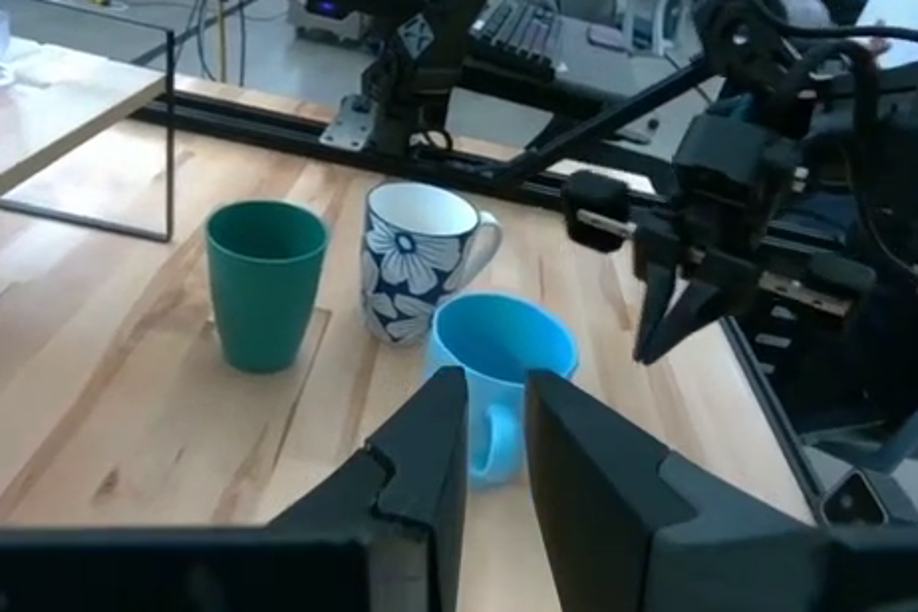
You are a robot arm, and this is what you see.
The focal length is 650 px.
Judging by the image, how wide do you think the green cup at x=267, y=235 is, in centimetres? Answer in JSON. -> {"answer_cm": 6.6}
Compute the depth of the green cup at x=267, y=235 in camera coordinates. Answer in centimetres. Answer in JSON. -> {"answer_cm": 45.3}
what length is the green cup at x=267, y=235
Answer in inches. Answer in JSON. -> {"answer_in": 4.7}
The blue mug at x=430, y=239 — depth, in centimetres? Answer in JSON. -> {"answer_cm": 44.7}
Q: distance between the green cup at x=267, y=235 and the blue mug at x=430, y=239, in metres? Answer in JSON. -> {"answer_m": 0.115}
